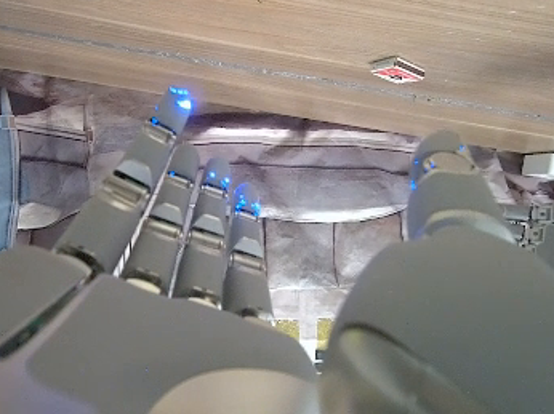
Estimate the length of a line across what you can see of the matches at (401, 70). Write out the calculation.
True size ≈ 6.1 cm
Opposite edges: (372, 70), (423, 70)
Apparent size = 423 - 372 = 51 px
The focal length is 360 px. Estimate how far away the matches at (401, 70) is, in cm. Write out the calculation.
Depth = focal length × true size / apparent size = 360 × 6.1 / 51 = 43.1 cm
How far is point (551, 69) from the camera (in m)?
0.390
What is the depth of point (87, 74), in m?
0.682
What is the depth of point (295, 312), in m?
0.785
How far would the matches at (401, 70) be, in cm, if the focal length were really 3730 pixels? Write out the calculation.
Depth = focal length × true size / apparent size = 3730 × 6.1 / 51 = 446.1 cm
